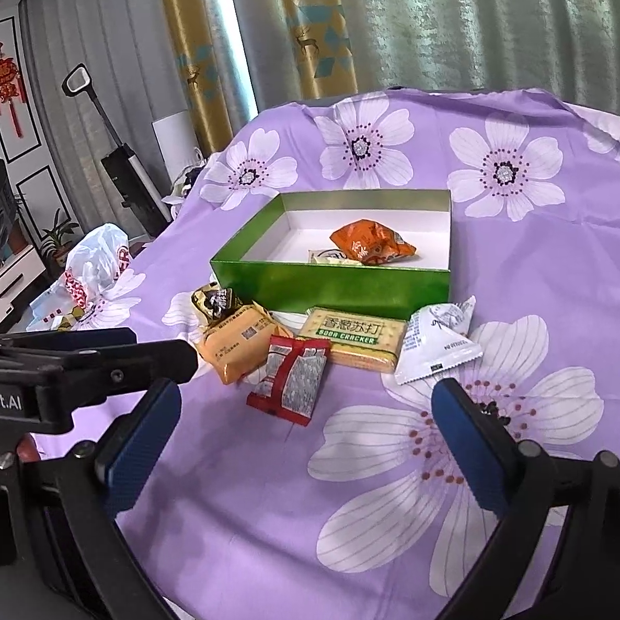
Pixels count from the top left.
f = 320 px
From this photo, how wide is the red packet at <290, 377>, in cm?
5.3 centimeters

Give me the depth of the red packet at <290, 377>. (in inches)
10.6 inches

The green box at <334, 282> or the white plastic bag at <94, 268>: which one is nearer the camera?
The green box

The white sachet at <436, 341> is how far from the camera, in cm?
24.3 centimeters

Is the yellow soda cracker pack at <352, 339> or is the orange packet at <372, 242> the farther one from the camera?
The orange packet

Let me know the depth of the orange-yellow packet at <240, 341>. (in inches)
12.2 inches

